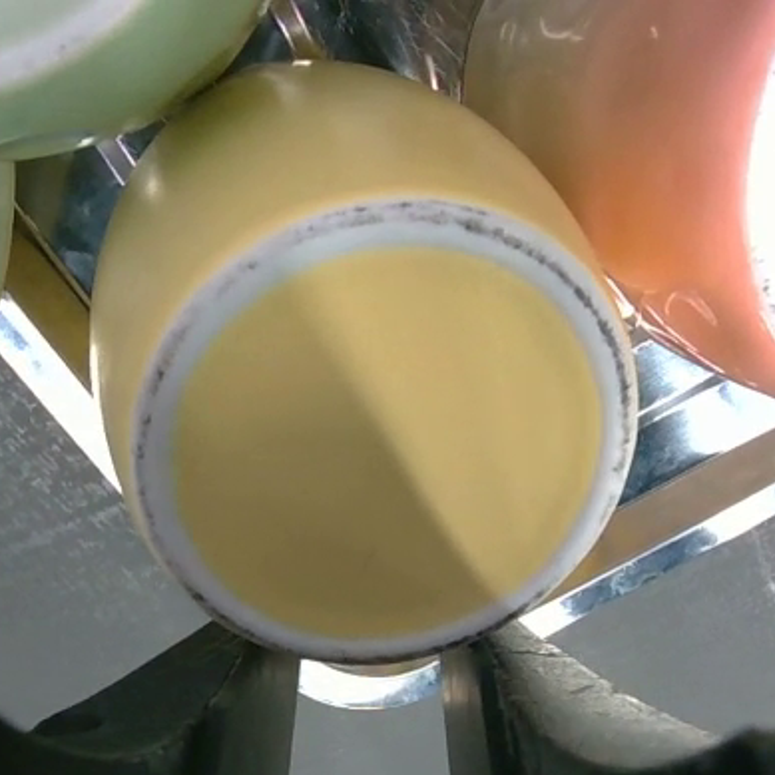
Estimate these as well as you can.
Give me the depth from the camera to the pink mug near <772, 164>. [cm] 8.8 cm.
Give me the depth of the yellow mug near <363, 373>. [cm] 7.8 cm.
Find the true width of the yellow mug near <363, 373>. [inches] 2.1 in.
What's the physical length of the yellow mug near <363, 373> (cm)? 8.1 cm.
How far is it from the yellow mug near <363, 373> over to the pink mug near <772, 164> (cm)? 5.4 cm.
